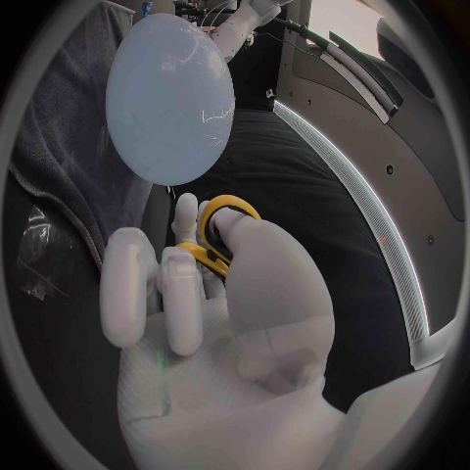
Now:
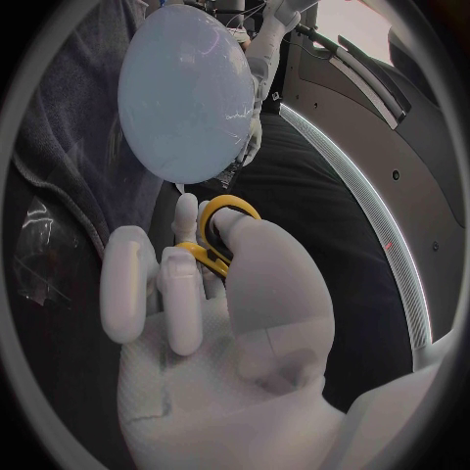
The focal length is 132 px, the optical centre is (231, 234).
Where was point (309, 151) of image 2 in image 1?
[303, 147]
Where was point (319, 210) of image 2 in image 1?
[313, 205]
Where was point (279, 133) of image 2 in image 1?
[273, 130]
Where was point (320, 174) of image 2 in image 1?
[314, 170]
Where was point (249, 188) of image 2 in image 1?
[242, 186]
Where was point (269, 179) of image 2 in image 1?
[263, 177]
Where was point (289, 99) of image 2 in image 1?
[283, 96]
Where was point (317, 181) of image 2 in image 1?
[311, 177]
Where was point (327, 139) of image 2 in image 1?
[321, 135]
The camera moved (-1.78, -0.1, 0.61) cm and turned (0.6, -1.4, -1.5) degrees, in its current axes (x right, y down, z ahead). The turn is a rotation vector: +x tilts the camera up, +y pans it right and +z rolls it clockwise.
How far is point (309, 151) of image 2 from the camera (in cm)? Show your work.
In image 1: (303, 147)
Lens distortion: too large to triangulate
Depth by eye ≈ 144.3 cm
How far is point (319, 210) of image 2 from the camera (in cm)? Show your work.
In image 1: (313, 205)
Lens distortion: too large to triangulate
Depth by eye ≈ 93.0 cm
